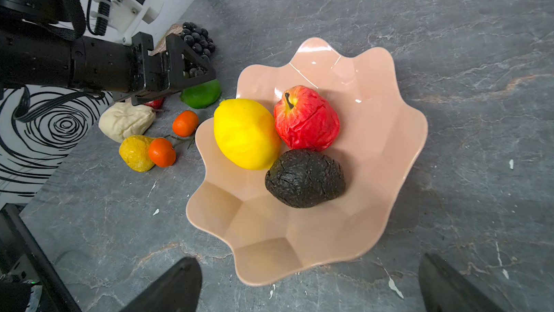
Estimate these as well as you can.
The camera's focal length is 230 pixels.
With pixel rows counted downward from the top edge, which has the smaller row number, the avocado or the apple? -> the apple
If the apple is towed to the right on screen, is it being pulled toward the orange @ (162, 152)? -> no
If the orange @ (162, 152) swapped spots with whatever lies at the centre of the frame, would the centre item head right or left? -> left
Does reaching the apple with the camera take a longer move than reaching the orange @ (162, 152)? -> no
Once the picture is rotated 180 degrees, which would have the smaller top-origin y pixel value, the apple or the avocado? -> the avocado
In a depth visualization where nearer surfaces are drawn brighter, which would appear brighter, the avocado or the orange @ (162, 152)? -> the avocado
